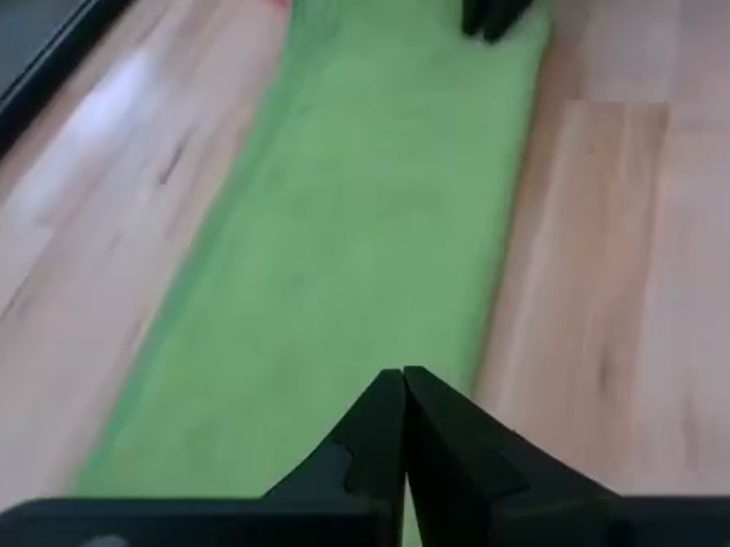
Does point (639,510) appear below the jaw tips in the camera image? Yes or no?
yes
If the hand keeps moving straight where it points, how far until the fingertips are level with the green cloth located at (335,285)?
about 13.4 cm
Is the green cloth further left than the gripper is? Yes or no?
yes
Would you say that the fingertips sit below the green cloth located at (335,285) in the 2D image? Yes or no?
yes
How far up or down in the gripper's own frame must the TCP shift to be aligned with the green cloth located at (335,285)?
down: 2.2 cm
